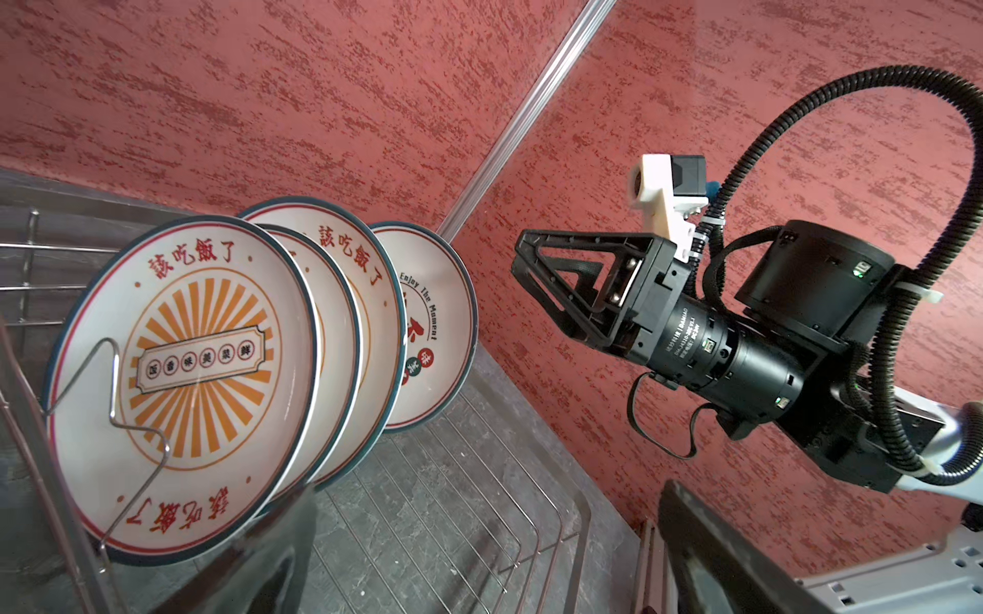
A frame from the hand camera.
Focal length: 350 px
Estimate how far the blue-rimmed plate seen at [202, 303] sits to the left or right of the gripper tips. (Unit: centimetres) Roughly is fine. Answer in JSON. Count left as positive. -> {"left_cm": 18}
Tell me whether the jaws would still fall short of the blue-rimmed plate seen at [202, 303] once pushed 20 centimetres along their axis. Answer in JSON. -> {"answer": false}
